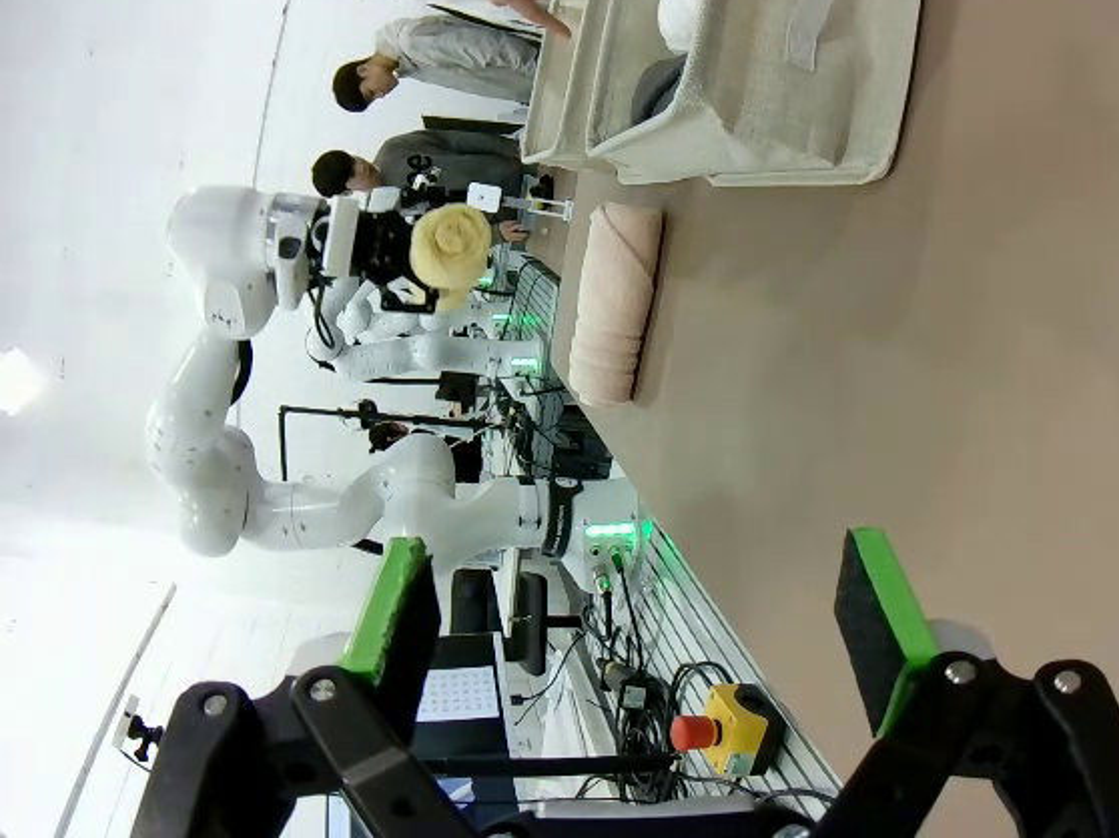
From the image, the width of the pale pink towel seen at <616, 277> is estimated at 7.3 cm.
